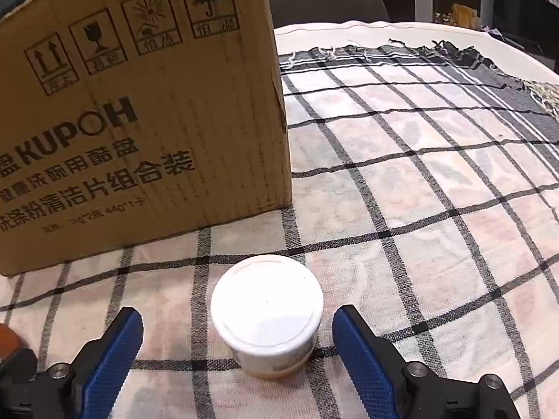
I'm wondering whether the white lid at pixel <268, 323> is less wide than 2 cm. No
Say the depth of the white lid at pixel <268, 323>. Report lengths in cm. The camera depth at the white lid at pixel <268, 323> is 9.4 cm.
